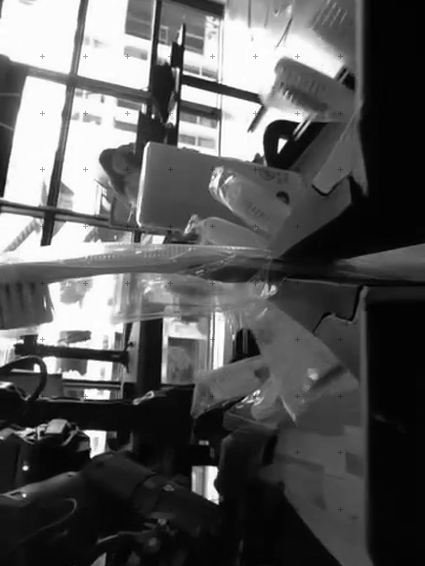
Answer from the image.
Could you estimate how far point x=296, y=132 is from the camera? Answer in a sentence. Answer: Seen from the camera, point x=296, y=132 lies at a depth of 534 millimetres.
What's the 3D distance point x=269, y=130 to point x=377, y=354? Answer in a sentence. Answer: The segment joining point x=269, y=130 and point x=377, y=354 has a length of 605 millimetres.
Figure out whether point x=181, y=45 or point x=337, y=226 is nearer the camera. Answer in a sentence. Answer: Comparing point x=337, y=226 with point x=181, y=45, the nearer to the camera is point x=337, y=226.
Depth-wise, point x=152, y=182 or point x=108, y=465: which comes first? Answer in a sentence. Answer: In this photo, of point x=152, y=182 and point x=108, y=465, the one closer to the camera is point x=108, y=465.
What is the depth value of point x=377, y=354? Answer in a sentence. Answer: Measured from the camera, point x=377, y=354 is 34 millimetres away.
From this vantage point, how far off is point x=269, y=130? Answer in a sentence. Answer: Seen from the camera, point x=269, y=130 lies at a depth of 587 millimetres.
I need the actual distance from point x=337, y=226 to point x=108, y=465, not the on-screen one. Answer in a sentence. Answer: The Euclidean distance from point x=337, y=226 to point x=108, y=465 measures 275 millimetres.
